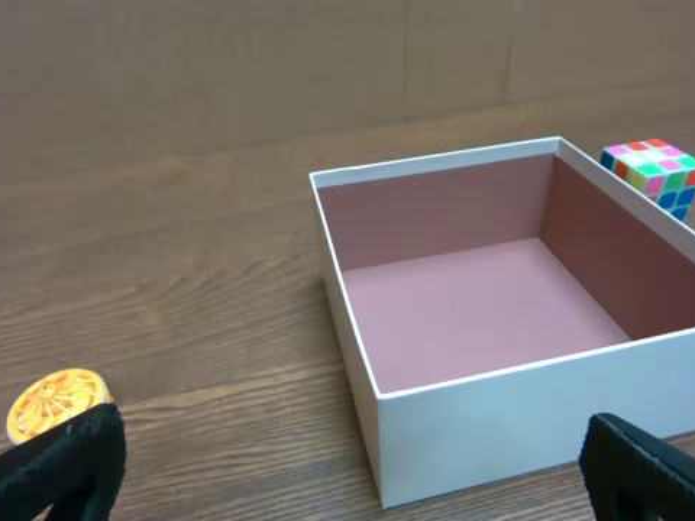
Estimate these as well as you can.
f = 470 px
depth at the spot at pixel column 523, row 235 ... 389 millimeters.
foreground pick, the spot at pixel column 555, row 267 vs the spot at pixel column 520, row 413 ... The spot at pixel column 520, row 413.
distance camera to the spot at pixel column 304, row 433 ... 266 millimeters.
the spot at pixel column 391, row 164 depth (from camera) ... 323 millimeters.
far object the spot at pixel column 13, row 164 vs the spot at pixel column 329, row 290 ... The spot at pixel column 13, row 164.
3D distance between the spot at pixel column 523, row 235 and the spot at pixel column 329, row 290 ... 177 millimeters.
